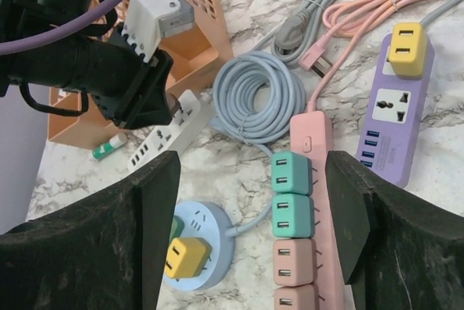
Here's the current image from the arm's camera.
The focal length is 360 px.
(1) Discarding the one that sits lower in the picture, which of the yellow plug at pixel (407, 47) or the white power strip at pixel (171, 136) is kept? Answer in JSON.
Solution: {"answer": "the yellow plug"}
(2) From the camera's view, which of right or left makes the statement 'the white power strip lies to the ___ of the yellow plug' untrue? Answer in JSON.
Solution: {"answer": "right"}
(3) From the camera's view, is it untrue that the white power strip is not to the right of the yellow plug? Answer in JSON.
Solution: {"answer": "no"}
